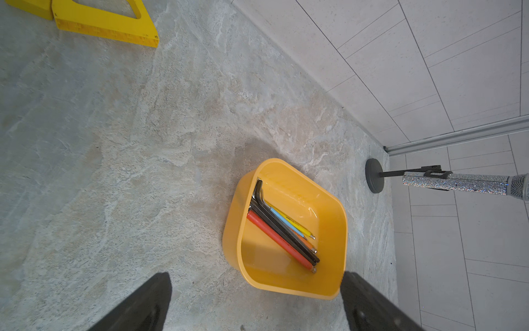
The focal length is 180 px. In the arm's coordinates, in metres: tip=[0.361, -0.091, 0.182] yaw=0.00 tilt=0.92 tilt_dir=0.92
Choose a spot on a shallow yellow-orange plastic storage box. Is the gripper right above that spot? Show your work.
Shallow yellow-orange plastic storage box: pixel (272, 271)
Where the gripper would land: (170, 244)
Error right in the picture ≈ 0.165 m
Error up in the picture ≈ -0.054 m
Picture right, in the arm's axes = (cos(yaw), sin(yaw)) = (cos(0.00), sin(0.00)) = (1.000, 0.000)
Picture up, in the arm's axes = (-sin(yaw), cos(yaw)) = (0.000, 1.000)
Move = error right * picture right + error up * picture up = 0.165 * (1.000, 0.000) + (-0.054) * (0.000, 1.000) = (0.165, -0.054) m
Goal = tip + move = (0.361, -0.091) + (0.165, -0.054) = (0.526, -0.145) m
Distance to move = sqrt(0.165^2 + (-0.054)^2) = 0.174 m
Lined up (within 0.02 m)? 0.174 >= 0.02, so no
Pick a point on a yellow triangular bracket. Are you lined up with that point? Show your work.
Yellow triangular bracket: pixel (81, 18)
Where the gripper would land: (170, 244)
Error right in the picture ≈ -0.110 m
Error up in the picture ≈ 0.218 m
Picture right, in the arm's axes = (cos(yaw), sin(yaw)) = (cos(0.00), sin(0.00)) = (1.000, 0.000)
Picture up, in the arm's axes = (-sin(yaw), cos(yaw)) = (0.000, 1.000)
Move = error right * picture right + error up * picture up = -0.110 * (1.000, 0.000) + 0.218 * (0.000, 1.000) = (-0.110, 0.218) m
Goal = tip + move = (0.361, -0.091) + (-0.110, 0.218) = (0.251, 0.127) m
Distance to move = sqrt((-0.110)^2 + 0.218^2) = 0.244 m
Lined up (within 0.02 m)? 0.244 >= 0.02, so no
